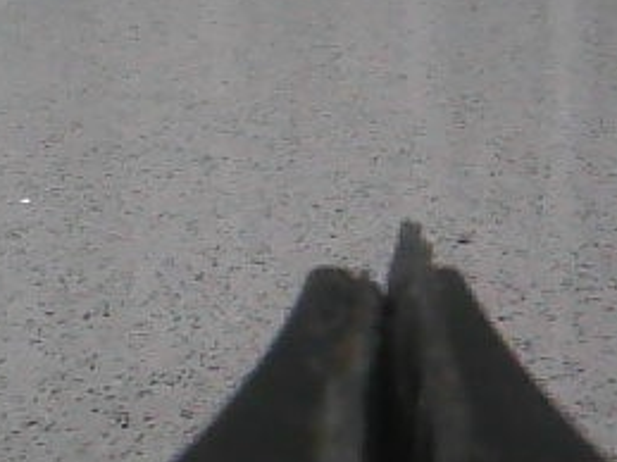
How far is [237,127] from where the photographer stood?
57.4 centimetres

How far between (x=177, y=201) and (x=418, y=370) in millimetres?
416

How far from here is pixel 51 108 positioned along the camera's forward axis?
603 millimetres

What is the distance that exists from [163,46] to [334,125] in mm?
153

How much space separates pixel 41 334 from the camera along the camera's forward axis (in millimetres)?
429

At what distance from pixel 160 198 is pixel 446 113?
6.09 inches

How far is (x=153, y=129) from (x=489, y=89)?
0.571ft

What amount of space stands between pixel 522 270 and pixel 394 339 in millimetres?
344

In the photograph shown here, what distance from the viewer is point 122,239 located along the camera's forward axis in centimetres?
48.4

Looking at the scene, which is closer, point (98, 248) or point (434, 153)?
point (98, 248)

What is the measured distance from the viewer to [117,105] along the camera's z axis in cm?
60.3

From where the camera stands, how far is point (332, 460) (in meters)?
0.08

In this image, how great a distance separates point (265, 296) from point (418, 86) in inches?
8.23

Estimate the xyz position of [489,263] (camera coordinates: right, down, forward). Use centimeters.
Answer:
(7.0, 1.3, 45.4)

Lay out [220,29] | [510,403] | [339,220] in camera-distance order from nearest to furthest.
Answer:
[510,403], [339,220], [220,29]

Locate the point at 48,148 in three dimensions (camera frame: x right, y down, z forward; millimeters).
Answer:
(-122, -39, 561)

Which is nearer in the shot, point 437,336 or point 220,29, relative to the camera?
point 437,336

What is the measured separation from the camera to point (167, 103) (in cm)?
60.3

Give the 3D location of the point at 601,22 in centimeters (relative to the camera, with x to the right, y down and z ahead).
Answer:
(17.7, -12.5, 68.8)

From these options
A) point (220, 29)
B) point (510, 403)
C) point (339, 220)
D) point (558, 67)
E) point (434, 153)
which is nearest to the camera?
point (510, 403)

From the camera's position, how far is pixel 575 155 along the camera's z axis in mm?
530

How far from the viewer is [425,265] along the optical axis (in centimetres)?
12.3

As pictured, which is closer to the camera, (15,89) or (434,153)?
(434,153)
